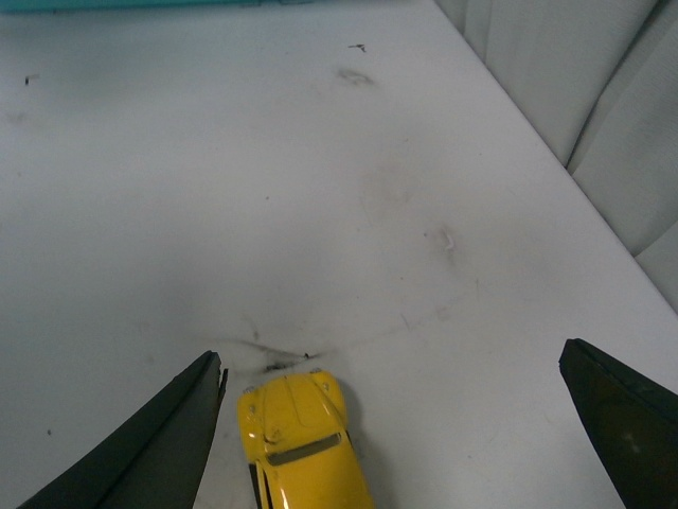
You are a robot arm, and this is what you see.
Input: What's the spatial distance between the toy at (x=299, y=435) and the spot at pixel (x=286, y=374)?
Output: 4.7 cm
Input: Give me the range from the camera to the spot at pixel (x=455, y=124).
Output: 32.9 cm
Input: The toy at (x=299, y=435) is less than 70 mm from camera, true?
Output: No
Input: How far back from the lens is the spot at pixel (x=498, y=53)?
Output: 34.9 cm
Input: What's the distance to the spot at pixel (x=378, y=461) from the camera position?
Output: 18.9 cm
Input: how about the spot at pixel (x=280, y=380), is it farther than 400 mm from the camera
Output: No
